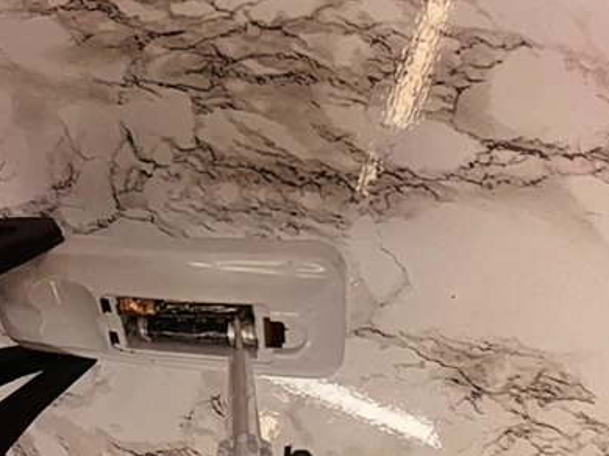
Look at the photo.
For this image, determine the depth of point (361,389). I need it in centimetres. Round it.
27
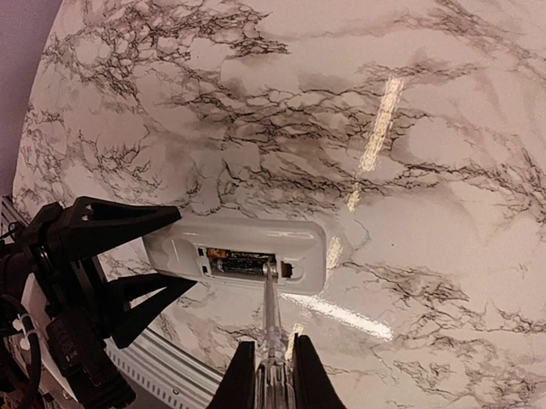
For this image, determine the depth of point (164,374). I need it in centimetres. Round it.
36
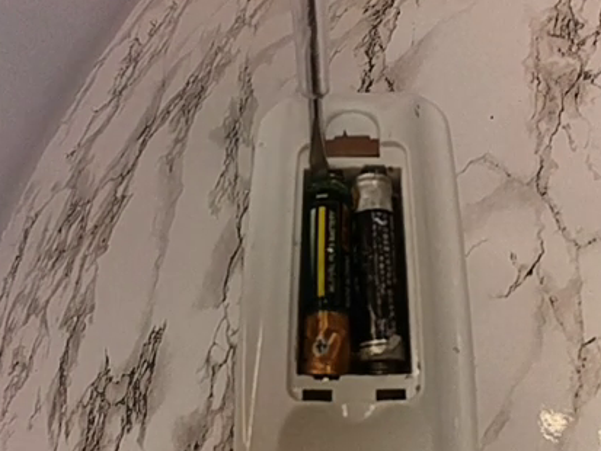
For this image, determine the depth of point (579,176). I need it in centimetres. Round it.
19
